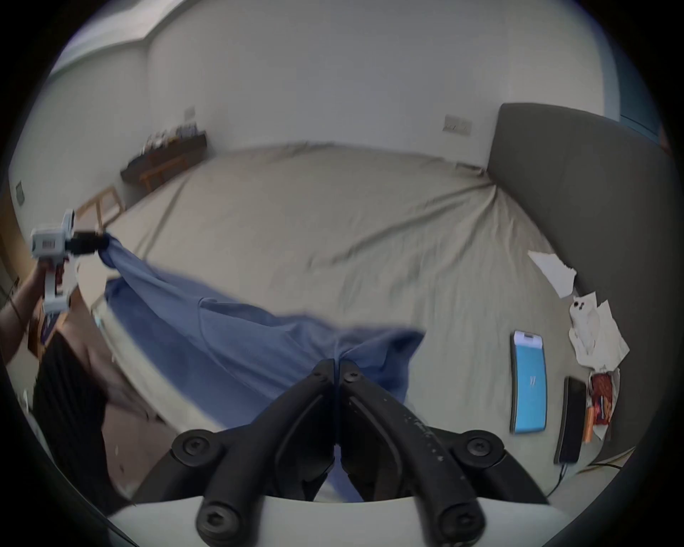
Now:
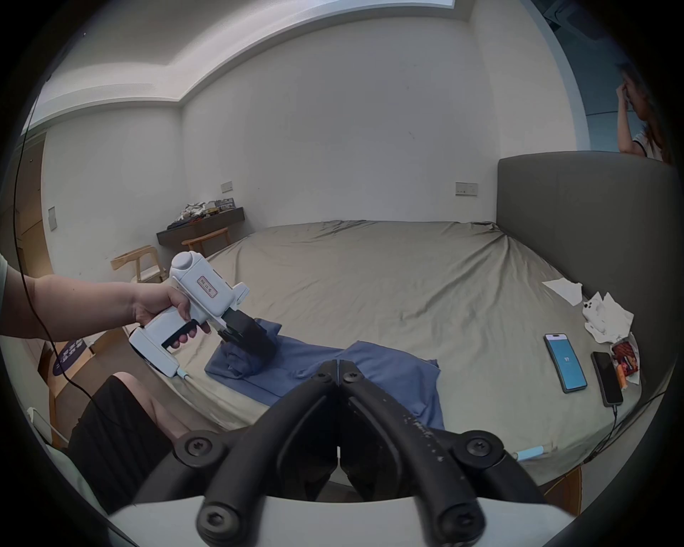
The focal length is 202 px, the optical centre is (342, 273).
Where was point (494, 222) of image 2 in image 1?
[484, 168]
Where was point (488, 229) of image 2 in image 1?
[475, 174]
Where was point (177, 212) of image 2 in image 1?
[139, 145]
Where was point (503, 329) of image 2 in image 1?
[453, 307]
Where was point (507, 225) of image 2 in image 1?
[499, 174]
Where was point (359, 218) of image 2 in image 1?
[328, 142]
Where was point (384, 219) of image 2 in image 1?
[355, 145]
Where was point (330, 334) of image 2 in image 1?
[220, 279]
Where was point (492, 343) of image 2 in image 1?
[429, 325]
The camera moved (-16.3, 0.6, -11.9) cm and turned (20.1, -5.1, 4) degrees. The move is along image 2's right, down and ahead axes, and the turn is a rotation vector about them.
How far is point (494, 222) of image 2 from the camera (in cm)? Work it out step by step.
In image 1: (484, 168)
Lens distortion: too large to triangulate
Estimated depth ≈ 122.1 cm
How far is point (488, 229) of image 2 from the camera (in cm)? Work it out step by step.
In image 1: (475, 174)
Lens distortion: too large to triangulate
Estimated depth ≈ 110.4 cm
